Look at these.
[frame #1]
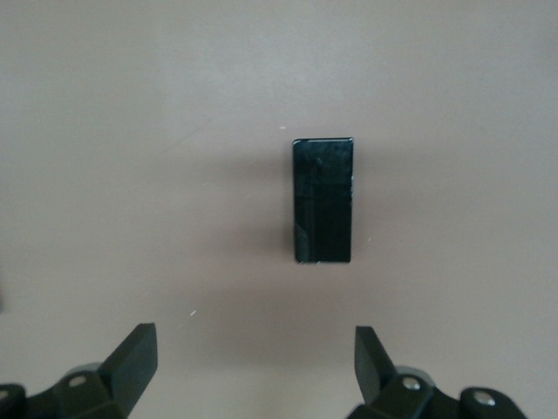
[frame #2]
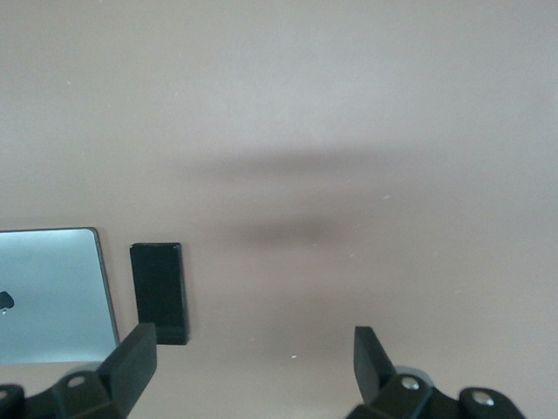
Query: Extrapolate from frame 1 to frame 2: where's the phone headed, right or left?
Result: left
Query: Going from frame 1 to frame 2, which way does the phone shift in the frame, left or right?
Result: left
